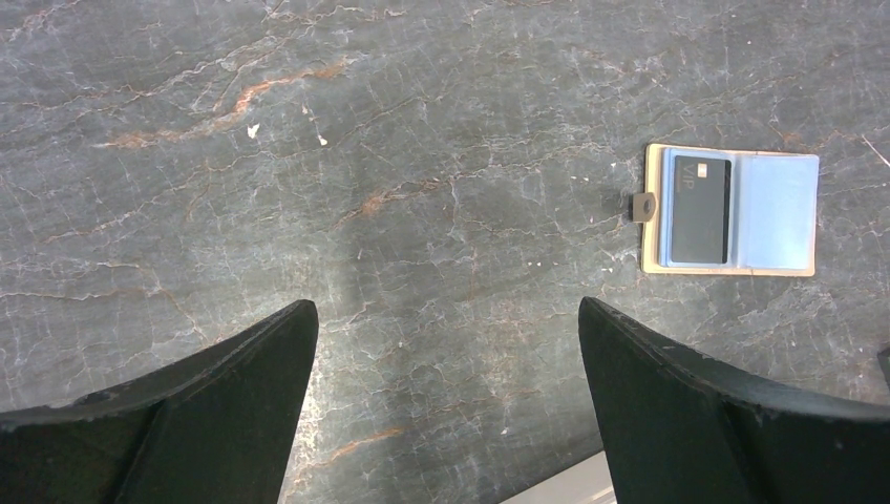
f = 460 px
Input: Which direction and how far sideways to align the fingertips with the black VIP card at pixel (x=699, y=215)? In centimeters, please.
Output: 20.4 centimeters to the right
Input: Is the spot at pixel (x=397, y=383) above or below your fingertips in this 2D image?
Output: below
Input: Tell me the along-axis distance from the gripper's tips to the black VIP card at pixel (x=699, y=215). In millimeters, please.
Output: 175 millimeters
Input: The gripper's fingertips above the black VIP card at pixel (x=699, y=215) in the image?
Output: no
